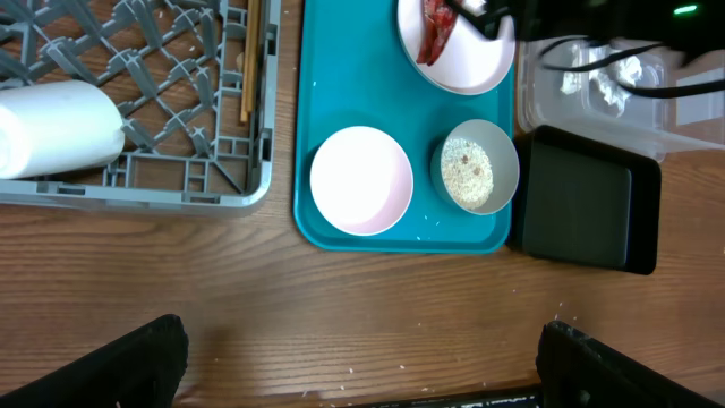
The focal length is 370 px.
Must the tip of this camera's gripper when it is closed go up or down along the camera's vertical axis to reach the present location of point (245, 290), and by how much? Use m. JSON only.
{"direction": "down", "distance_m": 0.061}

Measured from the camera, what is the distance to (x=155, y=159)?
37.4 cm

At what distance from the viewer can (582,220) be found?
1.900ft

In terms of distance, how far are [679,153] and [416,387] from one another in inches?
25.28

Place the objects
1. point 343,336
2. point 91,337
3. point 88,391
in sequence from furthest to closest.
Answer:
1. point 343,336
2. point 91,337
3. point 88,391

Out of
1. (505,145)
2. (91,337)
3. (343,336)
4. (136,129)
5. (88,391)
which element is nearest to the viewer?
(88,391)

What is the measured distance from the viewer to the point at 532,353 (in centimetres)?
53.5

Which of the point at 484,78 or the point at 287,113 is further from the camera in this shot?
the point at 484,78

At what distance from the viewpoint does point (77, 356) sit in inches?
13.73

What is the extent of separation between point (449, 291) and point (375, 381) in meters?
0.148

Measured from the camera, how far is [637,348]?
60.9 centimetres

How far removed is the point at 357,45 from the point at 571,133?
12.93 inches

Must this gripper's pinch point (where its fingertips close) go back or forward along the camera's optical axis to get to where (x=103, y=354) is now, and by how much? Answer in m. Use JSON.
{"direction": "back", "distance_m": 0.026}

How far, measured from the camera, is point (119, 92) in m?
0.369

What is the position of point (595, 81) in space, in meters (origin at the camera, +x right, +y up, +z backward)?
(0.371, 0.198, -0.584)

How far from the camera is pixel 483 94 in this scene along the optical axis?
1.721ft

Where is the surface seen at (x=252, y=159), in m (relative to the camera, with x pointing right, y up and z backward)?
(-0.118, 0.048, -0.387)

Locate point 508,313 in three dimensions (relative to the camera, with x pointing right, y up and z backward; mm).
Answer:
(206, -155, -524)

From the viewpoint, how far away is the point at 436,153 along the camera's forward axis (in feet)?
1.539

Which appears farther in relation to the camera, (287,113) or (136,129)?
(287,113)

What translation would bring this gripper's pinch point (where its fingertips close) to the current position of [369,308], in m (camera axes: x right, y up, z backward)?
(0.008, -0.094, -0.358)

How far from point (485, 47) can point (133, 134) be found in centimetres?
45.6

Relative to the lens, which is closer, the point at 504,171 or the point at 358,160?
the point at 358,160

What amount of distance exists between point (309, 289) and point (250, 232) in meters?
0.094

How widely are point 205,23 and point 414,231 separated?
331 mm

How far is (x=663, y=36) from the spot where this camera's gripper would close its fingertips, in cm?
30.8

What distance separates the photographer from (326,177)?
41.2 centimetres
